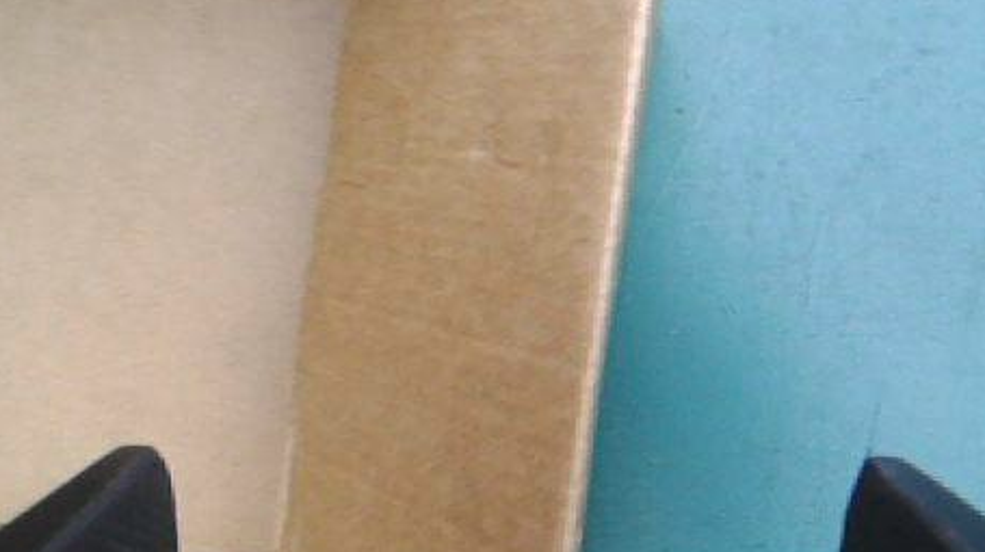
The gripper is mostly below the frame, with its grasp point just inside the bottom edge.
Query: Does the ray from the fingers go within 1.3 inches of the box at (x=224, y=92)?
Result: Nope
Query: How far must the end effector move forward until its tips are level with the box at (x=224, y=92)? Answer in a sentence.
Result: Moving straight along its axis, the tool tip reaches the level of the box at (x=224, y=92) after 20.2 centimetres.
